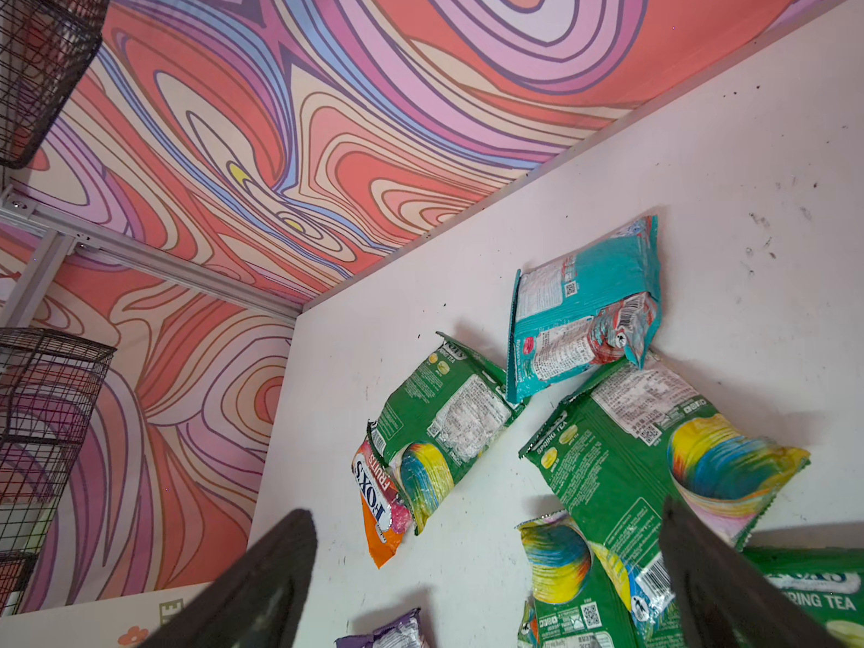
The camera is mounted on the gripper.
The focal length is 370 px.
Q1. If the image is cropped to the columns between its right edge and the green packet @ <446, 413>'s center, is the teal packet @ <585, 304>'s center inside the crop? Return JSON.
A1. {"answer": "yes"}

Q2. After swapping the positions of the teal packet @ <585, 304> and the reddish packet @ <388, 516> in an editor, which side of the teal packet @ <585, 304> is the reddish packet @ <388, 516> on, right or left? Return JSON.
A2. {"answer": "right"}

Q3. Gripper's trailing side when heading for the reddish packet @ <388, 516>, camera view: left or right? Return JSON.
A3. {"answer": "right"}

Q4. If this photo were rotated 180 degrees, which would then sit nearer the top edge, the reddish packet @ <388, 516> or the green packet @ <446, 413>? Return JSON.
A4. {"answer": "the reddish packet"}

